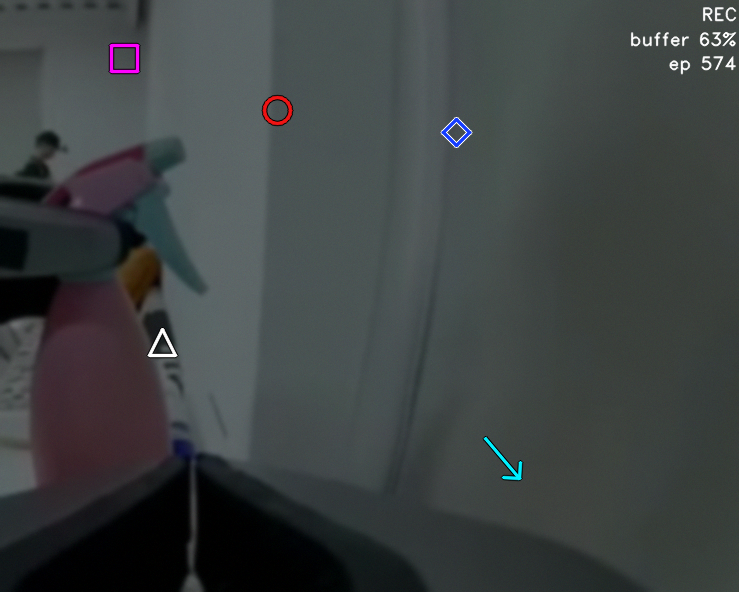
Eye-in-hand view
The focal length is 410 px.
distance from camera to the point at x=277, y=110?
35.4 cm
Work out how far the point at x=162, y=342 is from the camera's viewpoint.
115.4 cm
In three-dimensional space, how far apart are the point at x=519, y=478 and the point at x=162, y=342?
108.1 cm
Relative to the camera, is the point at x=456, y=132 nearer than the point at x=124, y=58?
yes
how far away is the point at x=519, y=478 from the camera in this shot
38.8 cm
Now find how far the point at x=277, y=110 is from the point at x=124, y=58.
361.1 cm
